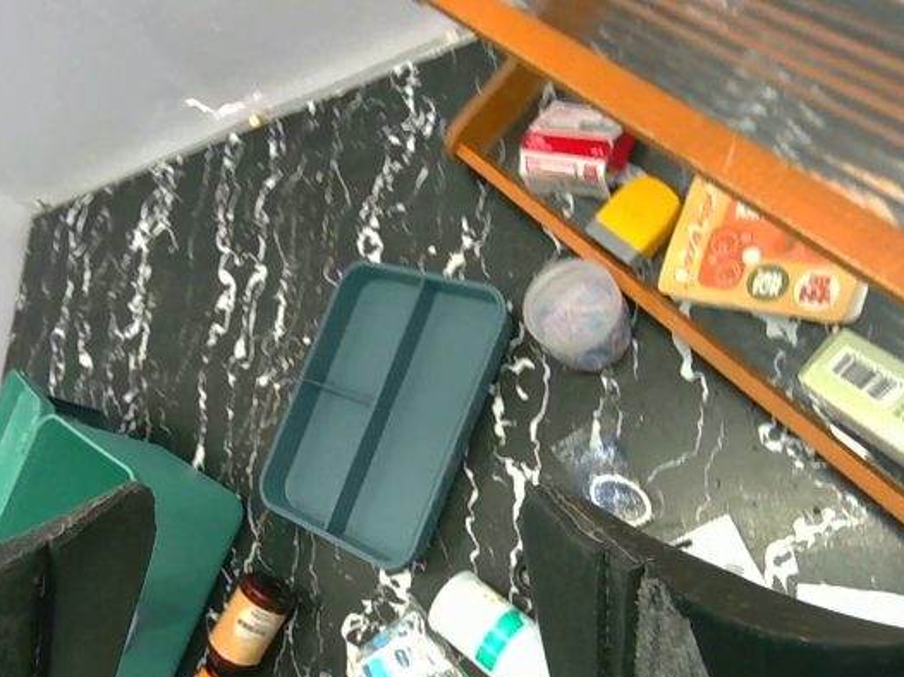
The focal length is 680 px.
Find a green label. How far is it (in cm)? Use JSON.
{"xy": [513, 619], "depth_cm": 40.8}
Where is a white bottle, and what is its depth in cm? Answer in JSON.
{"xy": [473, 617], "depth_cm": 41.5}
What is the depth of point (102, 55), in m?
0.67
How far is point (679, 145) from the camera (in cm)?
29.3
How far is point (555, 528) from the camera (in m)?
0.12
